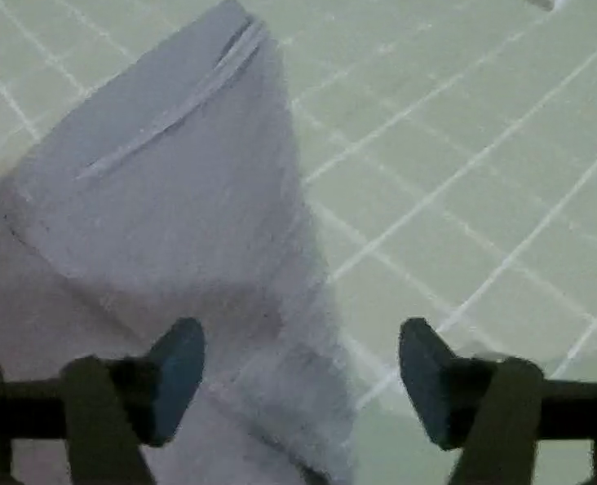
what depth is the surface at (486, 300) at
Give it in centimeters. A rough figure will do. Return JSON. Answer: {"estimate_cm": 24}
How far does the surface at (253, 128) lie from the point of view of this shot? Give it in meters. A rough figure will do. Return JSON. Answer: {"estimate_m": 0.30}
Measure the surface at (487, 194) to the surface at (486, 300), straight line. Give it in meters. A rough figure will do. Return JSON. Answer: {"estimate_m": 0.06}
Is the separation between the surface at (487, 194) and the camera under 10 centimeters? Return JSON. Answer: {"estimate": false}
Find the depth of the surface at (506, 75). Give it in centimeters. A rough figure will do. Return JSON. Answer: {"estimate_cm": 33}
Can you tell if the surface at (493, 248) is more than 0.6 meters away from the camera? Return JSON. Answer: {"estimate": false}
